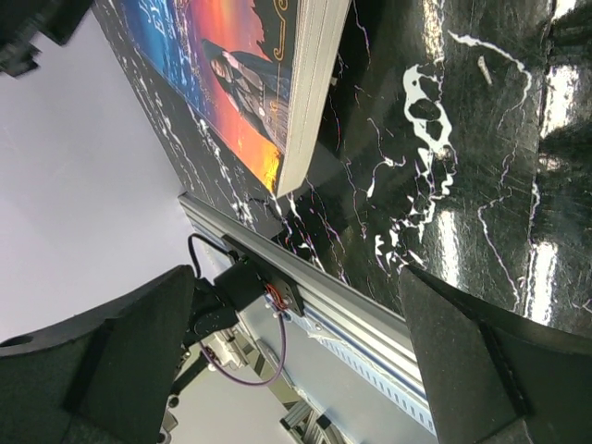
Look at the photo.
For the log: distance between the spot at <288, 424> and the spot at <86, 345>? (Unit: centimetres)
245.4cm.
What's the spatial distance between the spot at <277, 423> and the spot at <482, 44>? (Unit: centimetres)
265.1cm.
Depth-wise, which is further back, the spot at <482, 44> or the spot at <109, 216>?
The spot at <109, 216>.
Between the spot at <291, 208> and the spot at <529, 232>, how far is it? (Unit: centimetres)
22.0cm.
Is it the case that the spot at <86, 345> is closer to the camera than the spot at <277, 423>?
Yes.
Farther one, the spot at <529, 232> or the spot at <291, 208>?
The spot at <291, 208>.
